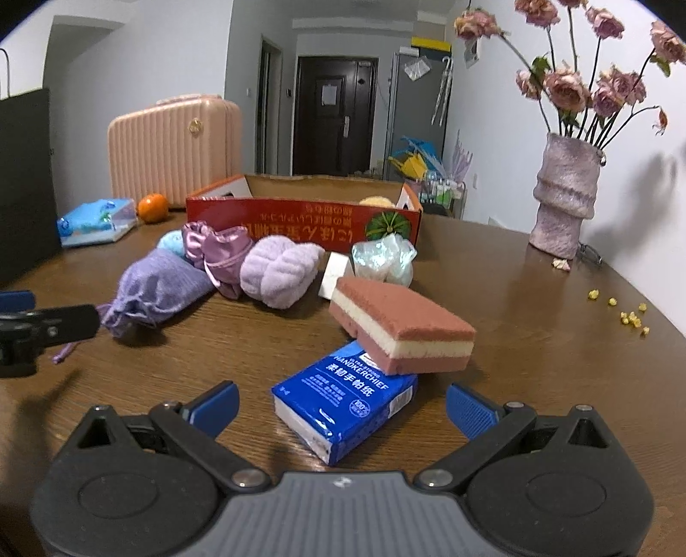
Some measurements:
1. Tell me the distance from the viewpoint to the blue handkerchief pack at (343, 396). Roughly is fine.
0.17 metres.
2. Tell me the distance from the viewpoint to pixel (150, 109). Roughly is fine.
0.46 metres.
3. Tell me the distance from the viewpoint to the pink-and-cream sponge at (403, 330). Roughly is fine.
0.18 metres.
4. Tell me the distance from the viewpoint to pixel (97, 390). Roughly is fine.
0.18 metres.
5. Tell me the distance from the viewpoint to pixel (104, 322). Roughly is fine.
0.21 metres.
